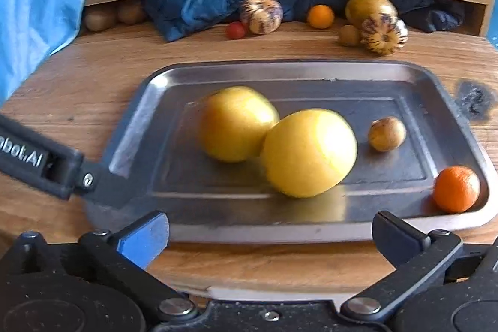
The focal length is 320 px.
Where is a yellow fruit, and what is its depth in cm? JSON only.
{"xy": [310, 149], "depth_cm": 19.1}
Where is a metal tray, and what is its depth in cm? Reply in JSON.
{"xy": [210, 200], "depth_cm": 22.1}
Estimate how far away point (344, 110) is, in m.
0.285
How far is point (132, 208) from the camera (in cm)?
21.7
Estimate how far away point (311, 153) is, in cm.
19.1
